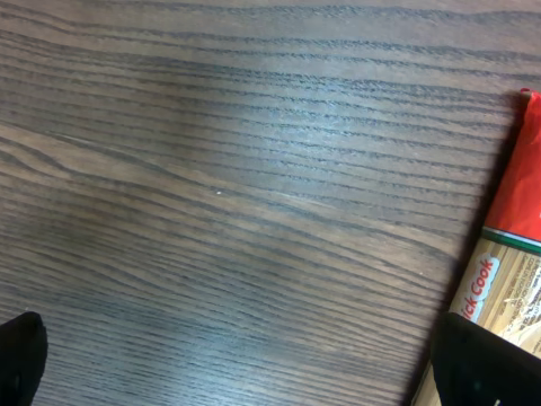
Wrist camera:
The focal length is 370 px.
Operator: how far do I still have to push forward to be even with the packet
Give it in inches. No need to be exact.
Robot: 2 in.
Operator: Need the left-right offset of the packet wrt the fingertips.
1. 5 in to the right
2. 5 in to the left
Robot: 1
